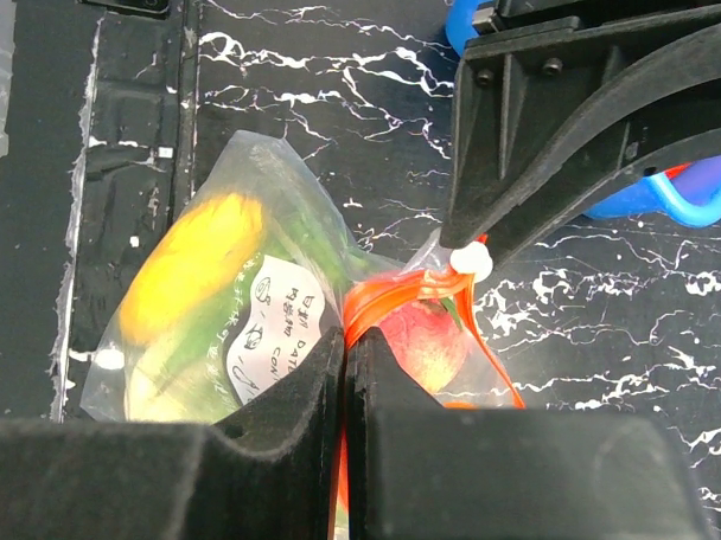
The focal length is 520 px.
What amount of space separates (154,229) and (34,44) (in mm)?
167

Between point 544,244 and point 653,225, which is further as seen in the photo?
point 653,225

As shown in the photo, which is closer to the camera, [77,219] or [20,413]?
[20,413]

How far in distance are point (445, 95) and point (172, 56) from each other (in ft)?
0.800

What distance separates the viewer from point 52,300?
0.372 m

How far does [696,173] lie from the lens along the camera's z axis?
45.3 centimetres

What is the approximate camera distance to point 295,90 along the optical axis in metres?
0.449

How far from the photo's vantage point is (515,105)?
205 millimetres

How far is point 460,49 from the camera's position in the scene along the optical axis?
0.485 metres

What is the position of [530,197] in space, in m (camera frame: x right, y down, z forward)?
(0.075, -0.032, 0.224)

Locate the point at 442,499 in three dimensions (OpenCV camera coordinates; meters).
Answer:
(0.005, 0.015, 0.034)

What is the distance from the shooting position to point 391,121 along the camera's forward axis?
46.9 centimetres

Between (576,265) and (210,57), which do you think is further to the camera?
(576,265)

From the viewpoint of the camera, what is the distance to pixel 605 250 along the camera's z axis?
0.510 meters

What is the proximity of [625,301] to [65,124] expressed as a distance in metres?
0.522

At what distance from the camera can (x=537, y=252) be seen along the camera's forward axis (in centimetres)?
48.9

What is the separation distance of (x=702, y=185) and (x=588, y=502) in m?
0.494
